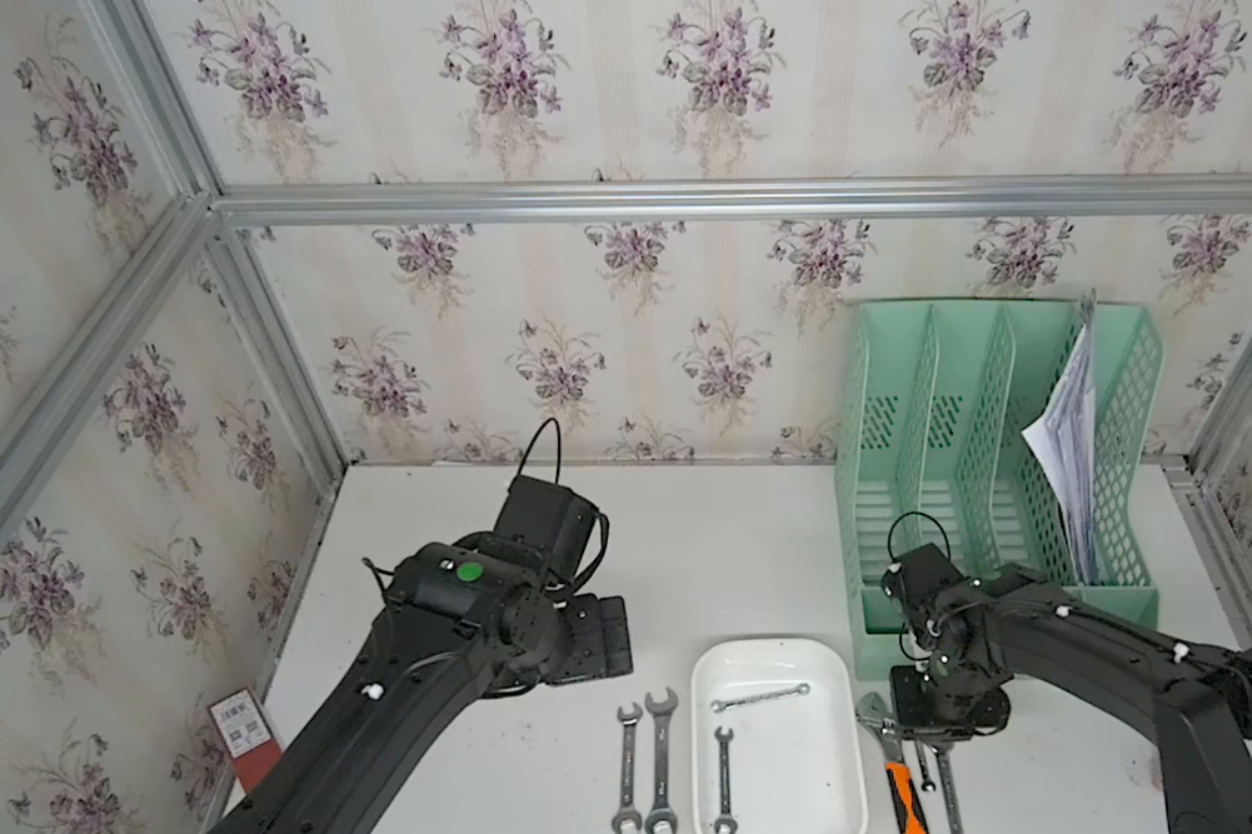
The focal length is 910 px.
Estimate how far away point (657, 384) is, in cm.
117.5
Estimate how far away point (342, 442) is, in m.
1.234
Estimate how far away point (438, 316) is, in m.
1.101
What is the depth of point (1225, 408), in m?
1.197
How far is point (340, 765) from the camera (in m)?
0.462
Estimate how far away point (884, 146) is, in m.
0.964
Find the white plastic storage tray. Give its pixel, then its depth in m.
(777, 774), 0.948 m
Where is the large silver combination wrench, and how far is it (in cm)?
(663, 819), 91.0 cm
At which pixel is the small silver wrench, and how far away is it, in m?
(627, 814), 0.915 m
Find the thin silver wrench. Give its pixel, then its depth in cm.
(726, 822), 90.4 cm
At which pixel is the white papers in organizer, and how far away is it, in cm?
(1063, 432), 88.3 cm
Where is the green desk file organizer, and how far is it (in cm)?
(944, 393), 112.6 cm
